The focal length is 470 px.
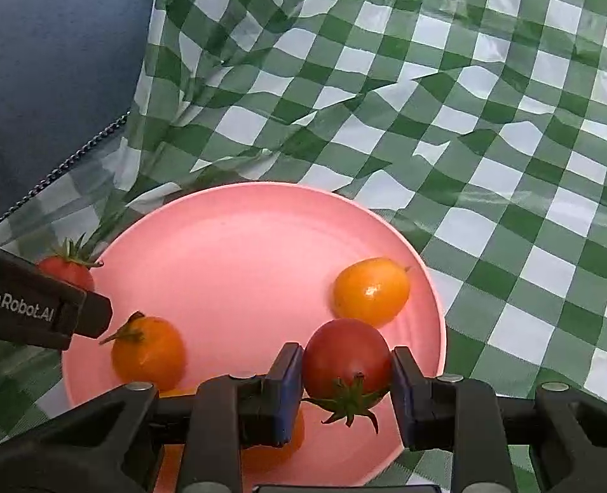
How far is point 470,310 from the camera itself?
0.26 metres

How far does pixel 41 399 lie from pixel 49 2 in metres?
0.26

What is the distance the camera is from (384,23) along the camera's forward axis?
0.43 meters

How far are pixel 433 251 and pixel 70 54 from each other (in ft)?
0.92

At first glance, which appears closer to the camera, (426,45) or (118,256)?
(118,256)

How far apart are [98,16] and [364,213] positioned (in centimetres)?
23.8

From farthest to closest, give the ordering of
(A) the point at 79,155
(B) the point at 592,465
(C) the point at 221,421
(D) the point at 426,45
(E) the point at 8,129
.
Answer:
(D) the point at 426,45 > (A) the point at 79,155 > (E) the point at 8,129 > (C) the point at 221,421 > (B) the point at 592,465

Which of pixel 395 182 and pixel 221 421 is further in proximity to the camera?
pixel 395 182

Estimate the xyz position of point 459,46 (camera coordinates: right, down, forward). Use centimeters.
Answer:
(14.7, -19.5, 41.5)

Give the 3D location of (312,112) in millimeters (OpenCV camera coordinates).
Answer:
(6, -111, 385)

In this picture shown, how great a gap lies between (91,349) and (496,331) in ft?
0.73

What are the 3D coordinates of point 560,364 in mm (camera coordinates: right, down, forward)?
(140, 66, 228)

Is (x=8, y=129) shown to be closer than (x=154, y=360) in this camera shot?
No

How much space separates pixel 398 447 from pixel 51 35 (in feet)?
1.07

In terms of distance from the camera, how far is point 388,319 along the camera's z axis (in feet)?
0.79

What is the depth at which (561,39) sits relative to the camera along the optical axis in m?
0.38

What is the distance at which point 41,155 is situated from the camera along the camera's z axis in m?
0.29

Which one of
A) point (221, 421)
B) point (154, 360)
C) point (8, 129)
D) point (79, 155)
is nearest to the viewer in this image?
point (221, 421)

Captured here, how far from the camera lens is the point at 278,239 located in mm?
288

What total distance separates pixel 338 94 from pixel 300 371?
0.32 meters

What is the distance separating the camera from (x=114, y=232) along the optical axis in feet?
0.93

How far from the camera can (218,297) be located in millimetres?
267

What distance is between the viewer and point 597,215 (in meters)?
0.29
